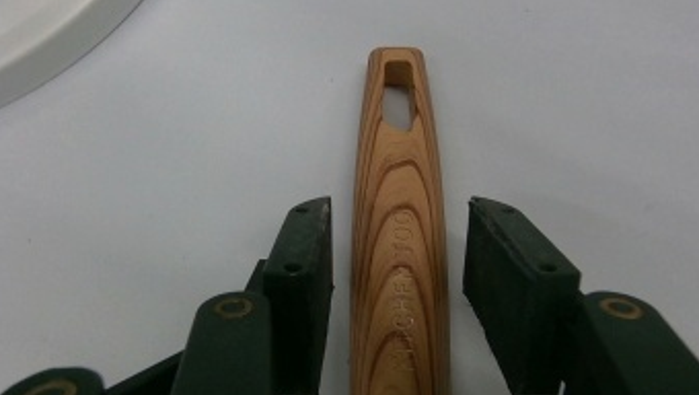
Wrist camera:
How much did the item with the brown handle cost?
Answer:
I can't tell its price from the photo.
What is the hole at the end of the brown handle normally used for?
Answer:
Hanging it on a hook.
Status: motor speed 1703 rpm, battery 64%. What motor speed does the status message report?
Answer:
1703 rpm.
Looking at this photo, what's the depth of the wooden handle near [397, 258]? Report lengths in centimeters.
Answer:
10.5 centimeters
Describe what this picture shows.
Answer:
A brown wood-grain handle with a hole near its end lies on a white surface between two dark gripper fingers, with part of a white, curved-edged object in the top left corner.
